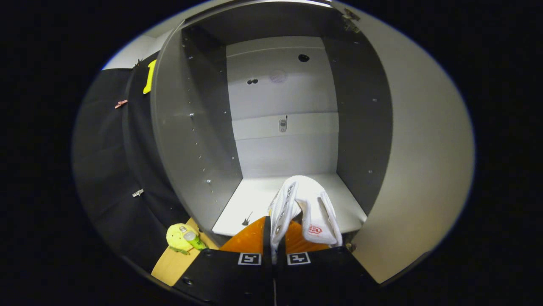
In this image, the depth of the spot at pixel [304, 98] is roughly 387 mm.
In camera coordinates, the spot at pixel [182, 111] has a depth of 196 mm.
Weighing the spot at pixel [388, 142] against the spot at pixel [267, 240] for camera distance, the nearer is the spot at pixel [267, 240].
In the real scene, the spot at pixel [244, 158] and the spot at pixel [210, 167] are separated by 199 mm, point to point.
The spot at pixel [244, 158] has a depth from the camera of 488 mm.
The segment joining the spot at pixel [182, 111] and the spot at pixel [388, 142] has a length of 361 mm.
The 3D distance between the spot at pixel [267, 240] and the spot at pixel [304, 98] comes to 423 mm.
